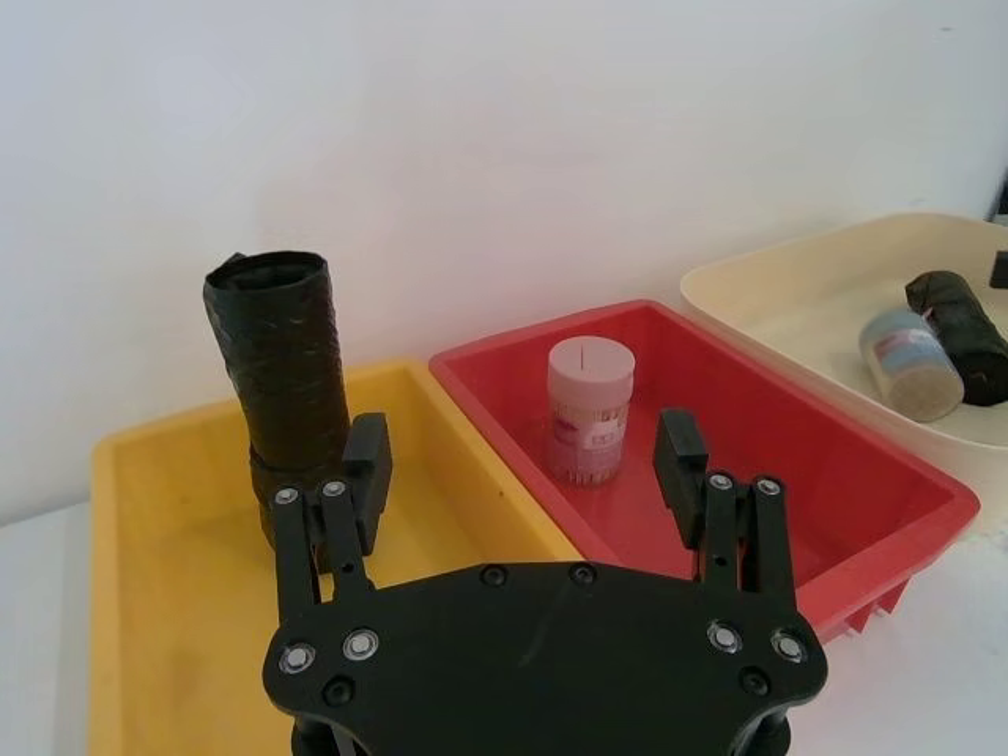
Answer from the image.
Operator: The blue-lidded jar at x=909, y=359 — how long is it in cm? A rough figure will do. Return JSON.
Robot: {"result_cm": 10}
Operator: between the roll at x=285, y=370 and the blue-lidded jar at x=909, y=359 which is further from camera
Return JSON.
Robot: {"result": "blue-lidded jar"}
